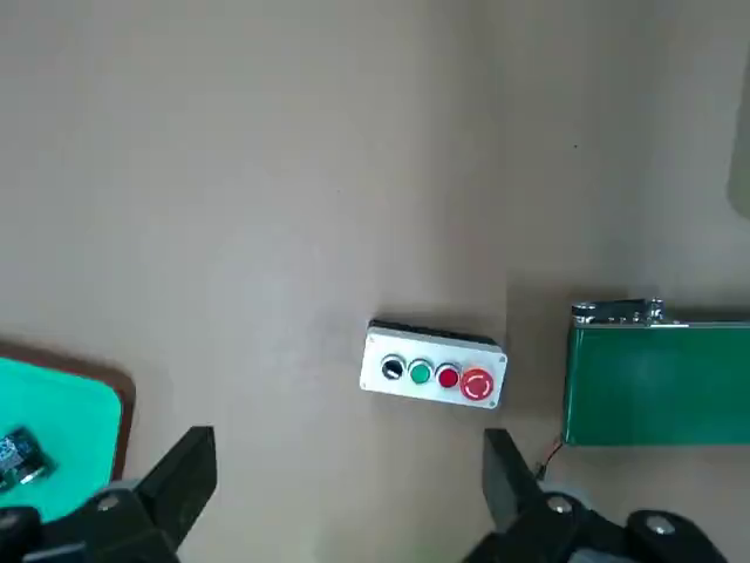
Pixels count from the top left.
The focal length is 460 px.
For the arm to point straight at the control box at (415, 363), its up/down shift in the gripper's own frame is 3.4 in down.
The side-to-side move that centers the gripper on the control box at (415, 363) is 1.9 in right.
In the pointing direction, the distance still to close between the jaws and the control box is 14.7 in.
